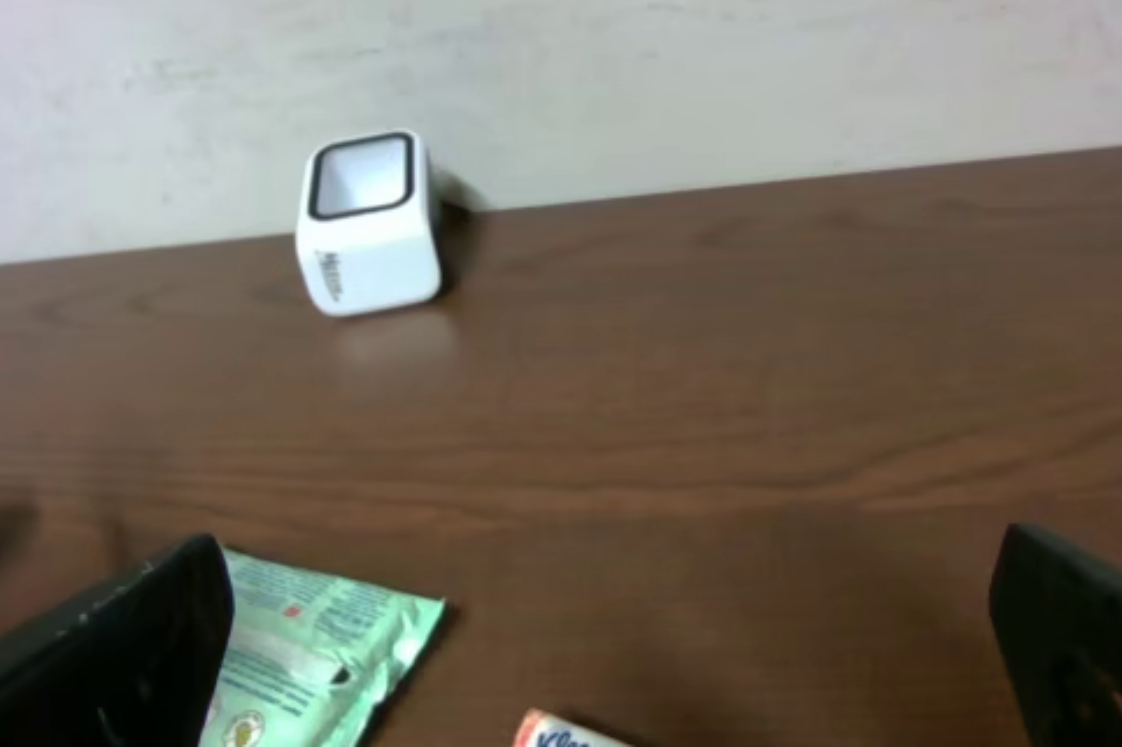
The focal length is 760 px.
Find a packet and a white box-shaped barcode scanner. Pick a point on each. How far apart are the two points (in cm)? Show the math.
Packet: at (327, 638), depth ≈ 25.9 cm
White box-shaped barcode scanner: at (364, 231), depth ≈ 47.3 cm
Gap across the image ≈ 17.5 cm
Depth gap = 47.3 - 25.9 = 21.4 cm
Distance = √(gap across the image² + depth gap²) = √(17.5² + 21.4²) = 27.6 cm
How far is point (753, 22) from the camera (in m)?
0.527
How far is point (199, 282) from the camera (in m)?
0.588
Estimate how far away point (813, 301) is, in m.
0.432
